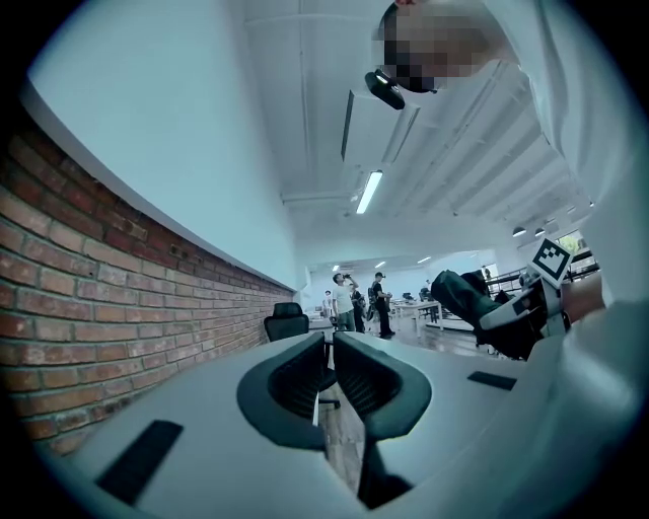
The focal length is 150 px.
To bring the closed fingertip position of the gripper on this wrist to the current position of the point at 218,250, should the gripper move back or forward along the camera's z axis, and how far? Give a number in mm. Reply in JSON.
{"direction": "forward", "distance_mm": 619}

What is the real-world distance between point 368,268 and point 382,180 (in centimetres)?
287.3

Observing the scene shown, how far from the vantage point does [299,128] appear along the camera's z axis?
149.9 centimetres

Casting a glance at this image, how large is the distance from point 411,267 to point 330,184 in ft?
12.57

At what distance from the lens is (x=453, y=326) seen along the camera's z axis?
279.7cm

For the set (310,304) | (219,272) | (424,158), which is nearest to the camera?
(219,272)

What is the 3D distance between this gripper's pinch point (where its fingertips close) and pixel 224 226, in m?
0.90

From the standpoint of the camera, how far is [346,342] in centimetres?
8.9

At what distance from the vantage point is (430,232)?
13.050ft

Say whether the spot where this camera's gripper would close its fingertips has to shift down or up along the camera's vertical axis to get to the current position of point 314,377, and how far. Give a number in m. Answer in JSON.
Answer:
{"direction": "down", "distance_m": 0.028}

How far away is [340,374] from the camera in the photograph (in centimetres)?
9.4

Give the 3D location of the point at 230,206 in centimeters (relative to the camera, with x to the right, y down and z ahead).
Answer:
(-58.2, -32.3, 82.3)

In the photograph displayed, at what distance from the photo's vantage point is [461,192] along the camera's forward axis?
300.8cm

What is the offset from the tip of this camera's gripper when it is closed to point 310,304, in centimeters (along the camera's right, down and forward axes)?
(-52.3, 150.9, 497.2)

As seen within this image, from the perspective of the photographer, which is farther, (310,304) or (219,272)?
(310,304)

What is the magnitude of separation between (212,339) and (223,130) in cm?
122.3

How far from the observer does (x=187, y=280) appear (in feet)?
1.94

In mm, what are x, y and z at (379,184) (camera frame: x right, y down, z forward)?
(1147, -1582, 2983)

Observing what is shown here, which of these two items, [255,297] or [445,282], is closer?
[445,282]

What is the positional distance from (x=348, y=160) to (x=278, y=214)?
118.6 cm

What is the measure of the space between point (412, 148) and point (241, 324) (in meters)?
3.37

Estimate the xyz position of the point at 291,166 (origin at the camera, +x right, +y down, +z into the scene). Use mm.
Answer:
(-521, -1401, 2088)

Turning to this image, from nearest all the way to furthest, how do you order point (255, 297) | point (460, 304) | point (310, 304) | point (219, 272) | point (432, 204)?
point (460, 304), point (219, 272), point (255, 297), point (432, 204), point (310, 304)

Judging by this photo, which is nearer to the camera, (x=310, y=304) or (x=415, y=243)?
(x=415, y=243)

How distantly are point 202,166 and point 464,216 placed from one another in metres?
6.31

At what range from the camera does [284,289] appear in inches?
108.02

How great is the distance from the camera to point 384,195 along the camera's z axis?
3.32 m
